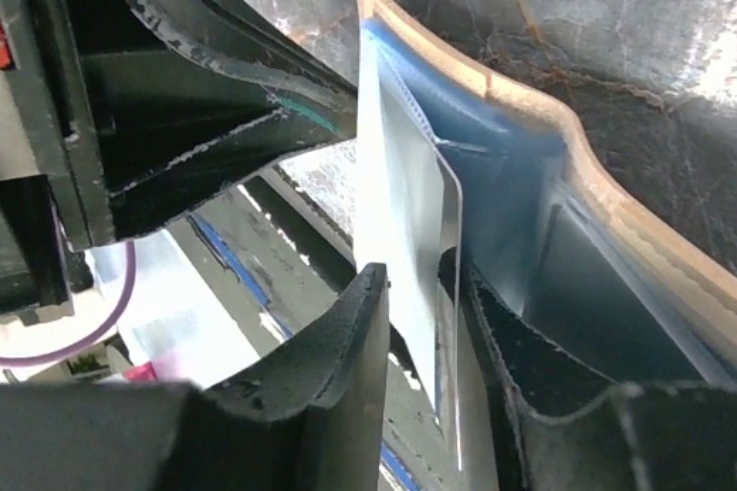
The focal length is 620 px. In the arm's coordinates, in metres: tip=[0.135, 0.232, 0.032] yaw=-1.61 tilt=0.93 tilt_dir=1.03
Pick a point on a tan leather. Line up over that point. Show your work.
Tan leather: at (736, 321)
Spot straight below the gripper: (434, 268)
Offset right in the image ≈ 0.066 m
Offset up in the image ≈ 0.019 m, ignoring height (the point only appears below the landing spot because of the viewpoint)
Image right, in the arm's axes = (cos(yaw), sin(yaw)) = (cos(-1.61), sin(-1.61)) = (-0.039, -0.999)
Image up, in the arm's axes = (-sin(yaw), cos(yaw)) = (0.999, -0.039)
Move = offset right · image right + offset up · image up = 0.066 · (-0.039, -0.999) + 0.019 · (0.999, -0.039) = (0.016, -0.067) m
Goal = tip + move = (0.135, 0.232) + (0.016, -0.067) = (0.151, 0.165) m
Distance to move = √(0.016² + (-0.067)²) = 0.069 m
Lined up before moving (within 0.02 m)? 0.069 ≥ 0.02, so no
